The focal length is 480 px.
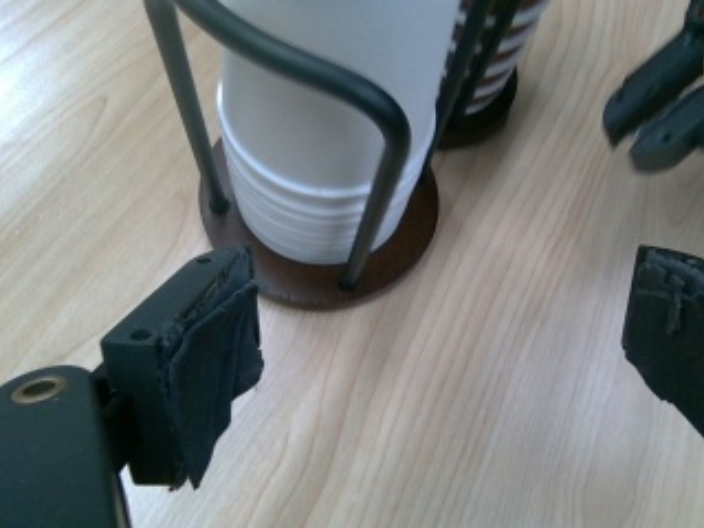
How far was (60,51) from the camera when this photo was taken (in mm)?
246

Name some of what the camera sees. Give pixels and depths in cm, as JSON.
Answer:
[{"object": "white cups", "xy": [324, 166], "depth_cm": 14.5}]

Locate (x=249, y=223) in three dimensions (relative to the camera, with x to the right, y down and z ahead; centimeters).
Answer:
(-4.1, -1.6, 19.7)

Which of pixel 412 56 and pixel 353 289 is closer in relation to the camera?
pixel 412 56

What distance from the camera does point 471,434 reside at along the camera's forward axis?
0.19 meters

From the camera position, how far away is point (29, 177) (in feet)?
0.72

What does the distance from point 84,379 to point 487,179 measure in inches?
8.39

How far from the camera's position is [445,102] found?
0.574ft

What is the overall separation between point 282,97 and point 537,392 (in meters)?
0.16

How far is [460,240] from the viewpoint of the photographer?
0.23 meters

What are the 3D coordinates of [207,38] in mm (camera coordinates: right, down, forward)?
(-76, -121, 260)

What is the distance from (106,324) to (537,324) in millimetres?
184

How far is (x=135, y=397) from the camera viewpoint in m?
0.07

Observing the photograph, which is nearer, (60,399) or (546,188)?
(60,399)

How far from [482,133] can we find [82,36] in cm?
21.0

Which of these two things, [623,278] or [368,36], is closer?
[368,36]

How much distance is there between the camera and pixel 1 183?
21.6cm

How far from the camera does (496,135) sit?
0.25 m
